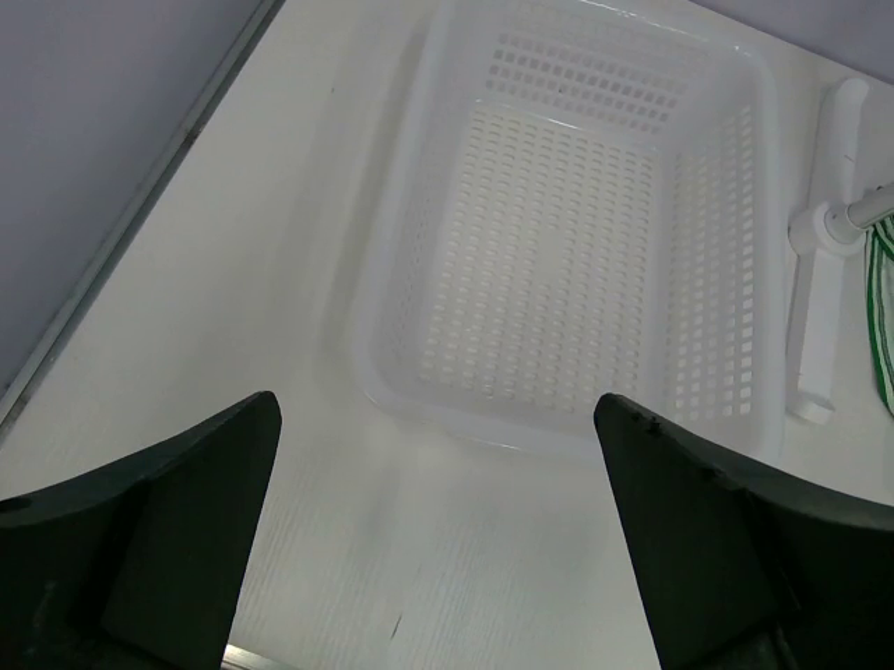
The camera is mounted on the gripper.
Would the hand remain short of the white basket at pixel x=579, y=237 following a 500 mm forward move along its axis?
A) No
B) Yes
A
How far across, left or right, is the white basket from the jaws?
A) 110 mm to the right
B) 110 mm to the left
A
